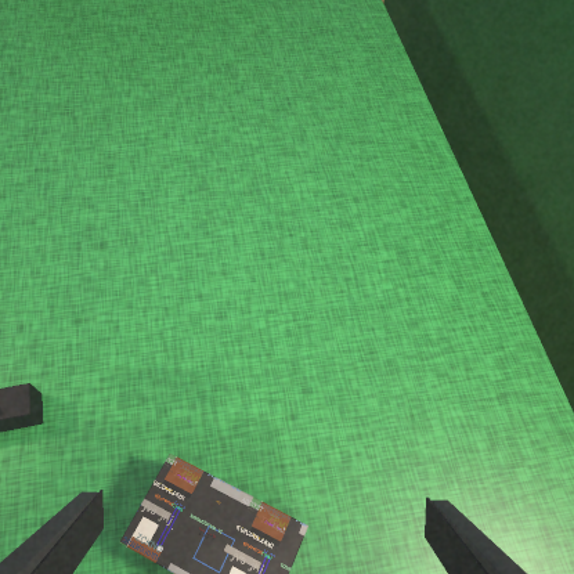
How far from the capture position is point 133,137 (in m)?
0.554

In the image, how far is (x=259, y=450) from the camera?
0.387 m

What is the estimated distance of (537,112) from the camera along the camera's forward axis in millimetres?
714

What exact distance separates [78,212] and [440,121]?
736mm

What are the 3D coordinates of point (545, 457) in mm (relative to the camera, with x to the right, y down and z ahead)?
(220, 146, 411)

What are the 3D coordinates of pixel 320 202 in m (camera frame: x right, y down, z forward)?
(0.035, -0.091, 0.531)

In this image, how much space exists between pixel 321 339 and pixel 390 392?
7.8 cm

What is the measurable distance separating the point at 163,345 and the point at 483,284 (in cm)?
32.4

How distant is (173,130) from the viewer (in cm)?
56.6

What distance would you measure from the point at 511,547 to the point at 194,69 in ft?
2.027

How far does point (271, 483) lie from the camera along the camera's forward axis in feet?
1.228

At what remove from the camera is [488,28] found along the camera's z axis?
80.2cm

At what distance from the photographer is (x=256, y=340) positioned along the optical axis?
43.8 cm

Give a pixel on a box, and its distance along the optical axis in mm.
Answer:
(216, 538), 303 mm

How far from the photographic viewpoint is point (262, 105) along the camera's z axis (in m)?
0.601
